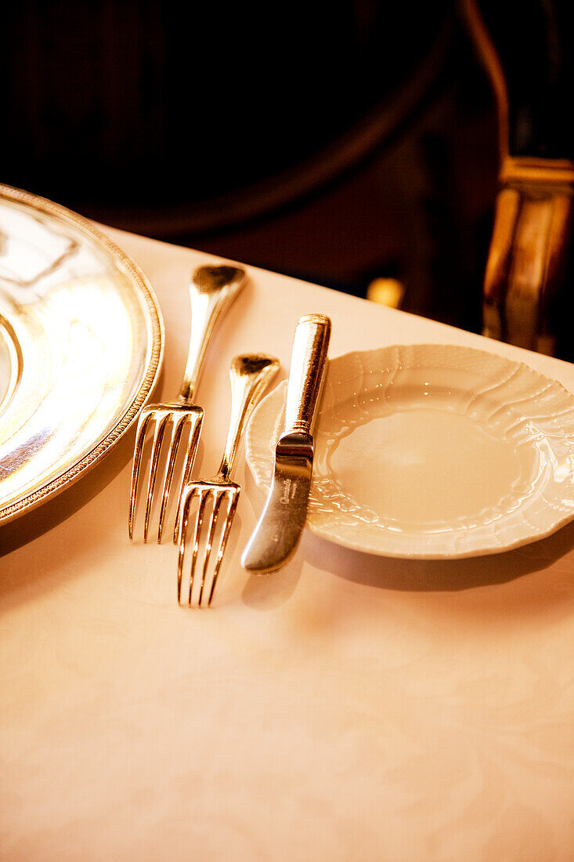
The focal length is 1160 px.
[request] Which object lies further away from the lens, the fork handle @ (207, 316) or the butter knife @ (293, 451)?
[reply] fork handle
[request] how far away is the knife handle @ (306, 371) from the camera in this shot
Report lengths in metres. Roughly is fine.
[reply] 0.56
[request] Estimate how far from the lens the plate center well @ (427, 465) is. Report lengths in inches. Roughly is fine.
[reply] 21
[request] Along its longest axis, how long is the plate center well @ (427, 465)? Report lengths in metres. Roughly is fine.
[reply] 0.10
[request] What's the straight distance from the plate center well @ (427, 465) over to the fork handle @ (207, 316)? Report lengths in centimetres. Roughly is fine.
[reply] 18
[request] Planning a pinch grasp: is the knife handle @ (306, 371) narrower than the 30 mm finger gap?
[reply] yes
